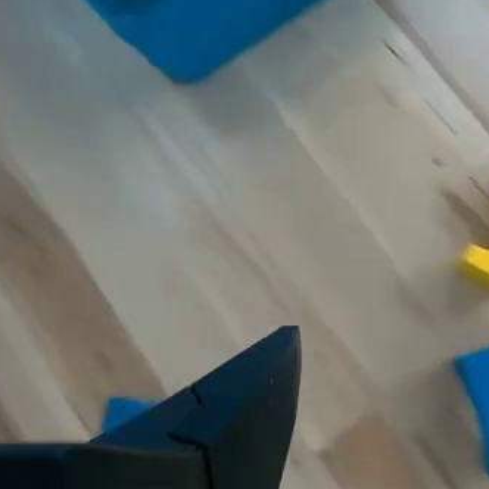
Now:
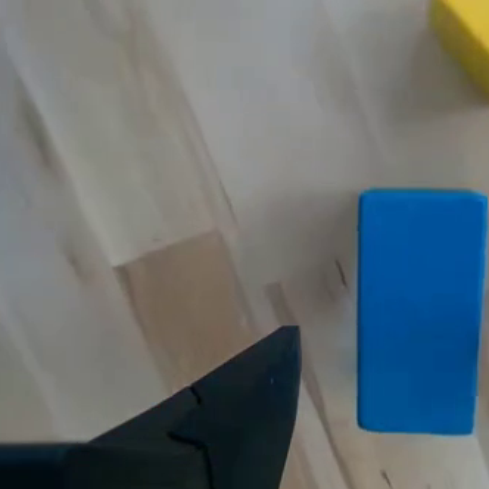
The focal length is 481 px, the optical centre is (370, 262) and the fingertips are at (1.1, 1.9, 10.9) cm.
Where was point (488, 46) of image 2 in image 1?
out of view
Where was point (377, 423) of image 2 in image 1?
out of view
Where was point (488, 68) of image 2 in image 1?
out of view
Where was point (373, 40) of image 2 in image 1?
[426, 283]
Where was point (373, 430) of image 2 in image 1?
out of view
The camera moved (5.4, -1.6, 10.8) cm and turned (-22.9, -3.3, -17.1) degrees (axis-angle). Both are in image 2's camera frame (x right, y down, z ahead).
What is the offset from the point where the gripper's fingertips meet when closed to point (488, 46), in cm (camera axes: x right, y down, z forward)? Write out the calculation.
Same point in image 1: out of view, so can't triangulate
Depth ≈ 10.2 cm
Right of the camera = (x − centre x) × depth ÷ focal length = (488 − 370) × 10.2 ÷ 481 = 2.5 cm
Down from the camera = (y − centre y) × depth ÷ focal length = (46 − 262) × 10.2 ÷ 481 = -4.6 cm
Offset = (right, down, depth) − fingertips = (2.5, -4.6, 10.2) − (1.1, 1.9, 10.9) = (1.4, -6.5, -0.7) cm
Would closing now pinch that exact spot? no
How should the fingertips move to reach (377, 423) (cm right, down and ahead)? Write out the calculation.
Same point in image 1: out of view, so can't triangulate
Depth ≈ 12.1 cm
Right of the camera = (x − centre x) × depth ÷ focal length = (377 − 370) × 12.1 ÷ 481 = 0.2 cm
Down from the camera = (y − centre y) × depth ÷ focal length = (423 − 262) × 12.1 ÷ 481 = 4.1 cm
Offset = (right, down, depth) − fingertips = (0.2, 4.1, 12.1) − (1.1, 1.9, 10.9) = (-0.9, 2.2, 1.2) cm
Would closing now pinch that exact spot? no
